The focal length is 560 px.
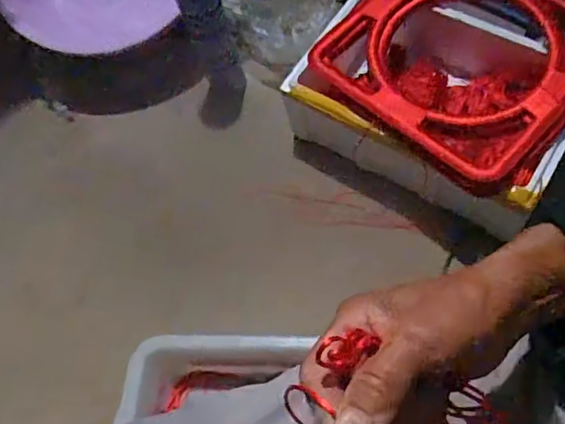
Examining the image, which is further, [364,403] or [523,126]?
[523,126]

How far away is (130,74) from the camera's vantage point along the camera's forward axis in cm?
97.5

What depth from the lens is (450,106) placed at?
2.877 feet

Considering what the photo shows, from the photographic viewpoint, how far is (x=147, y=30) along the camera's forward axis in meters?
1.119

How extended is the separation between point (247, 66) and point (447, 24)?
1.194 ft

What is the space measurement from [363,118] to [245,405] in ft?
1.419

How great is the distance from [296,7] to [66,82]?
41.9cm

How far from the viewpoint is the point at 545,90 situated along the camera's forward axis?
2.328ft

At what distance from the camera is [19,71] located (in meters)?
0.949

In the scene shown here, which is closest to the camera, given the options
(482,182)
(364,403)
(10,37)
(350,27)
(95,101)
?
(364,403)

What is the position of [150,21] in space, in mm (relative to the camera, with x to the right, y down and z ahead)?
(-258, -380, 1114)

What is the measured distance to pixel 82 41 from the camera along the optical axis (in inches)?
42.75

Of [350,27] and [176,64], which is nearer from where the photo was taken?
[350,27]

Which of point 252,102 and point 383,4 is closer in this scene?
point 383,4

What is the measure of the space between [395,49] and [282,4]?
239 millimetres

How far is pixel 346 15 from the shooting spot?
2.734ft

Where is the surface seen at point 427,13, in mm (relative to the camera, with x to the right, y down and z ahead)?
(227, -312, 834)

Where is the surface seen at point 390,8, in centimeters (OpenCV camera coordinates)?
(16.6, -31.2, 82.2)

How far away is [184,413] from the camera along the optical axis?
49.1cm

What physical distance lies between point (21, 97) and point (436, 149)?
69.2cm

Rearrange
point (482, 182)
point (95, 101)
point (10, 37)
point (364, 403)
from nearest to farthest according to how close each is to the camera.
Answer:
point (364, 403) < point (482, 182) < point (10, 37) < point (95, 101)

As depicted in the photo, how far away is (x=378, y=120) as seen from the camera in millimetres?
740

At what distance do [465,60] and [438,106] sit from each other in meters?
0.123
